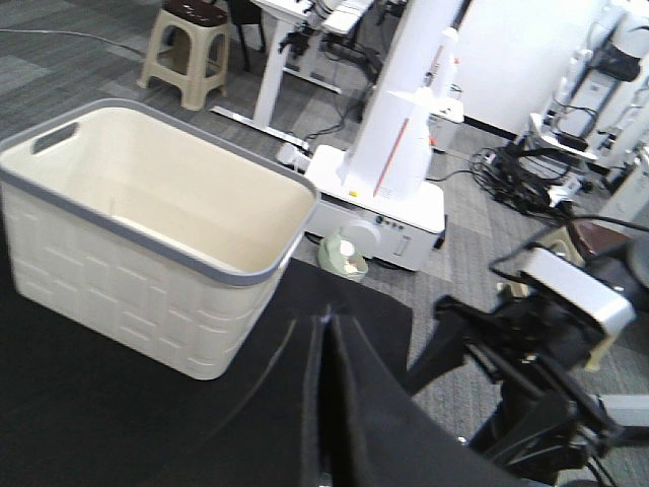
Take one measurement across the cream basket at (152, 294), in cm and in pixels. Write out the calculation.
Physical size ≈ 31.5 cm
Edges: (86, 327), (184, 123)
Size in pixels = √((184 − 86)² + (327 − 123)²) = 226 px
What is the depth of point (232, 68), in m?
3.408
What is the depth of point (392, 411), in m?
0.077
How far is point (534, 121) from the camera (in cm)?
355.7
